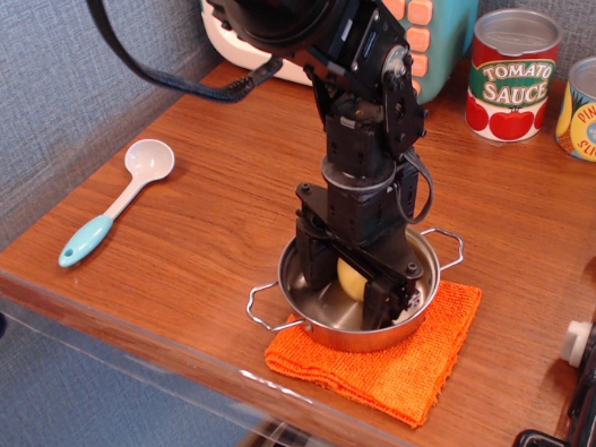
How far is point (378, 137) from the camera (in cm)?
34.1
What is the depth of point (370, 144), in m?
0.340
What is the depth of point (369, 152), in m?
0.343
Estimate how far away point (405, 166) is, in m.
0.373
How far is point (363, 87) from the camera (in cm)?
29.9
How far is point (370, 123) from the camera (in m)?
0.335
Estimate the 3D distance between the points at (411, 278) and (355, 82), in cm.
12.2
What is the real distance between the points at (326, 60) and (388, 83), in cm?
4.2
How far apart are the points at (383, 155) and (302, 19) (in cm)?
12.4
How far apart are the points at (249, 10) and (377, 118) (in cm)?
10.9
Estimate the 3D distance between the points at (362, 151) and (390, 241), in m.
0.066
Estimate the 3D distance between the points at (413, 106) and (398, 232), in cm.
8.1
